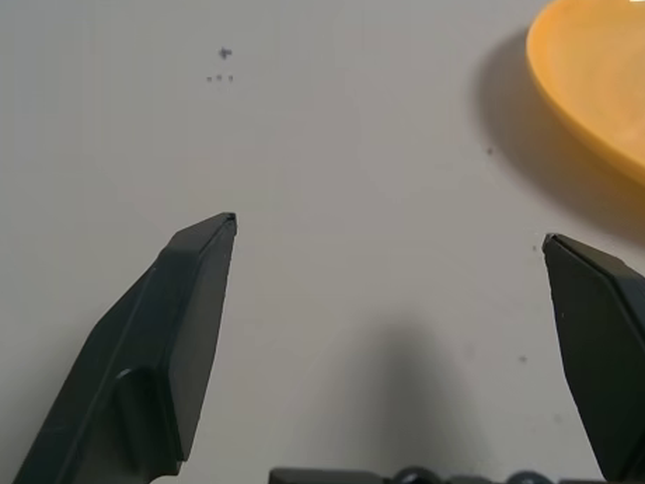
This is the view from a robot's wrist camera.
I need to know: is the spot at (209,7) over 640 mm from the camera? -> nope
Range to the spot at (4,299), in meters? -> 0.195
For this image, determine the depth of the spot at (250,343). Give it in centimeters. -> 17.5
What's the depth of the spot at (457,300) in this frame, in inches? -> 6.9
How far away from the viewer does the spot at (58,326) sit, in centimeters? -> 18.5
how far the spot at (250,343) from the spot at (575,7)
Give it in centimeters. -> 21.4
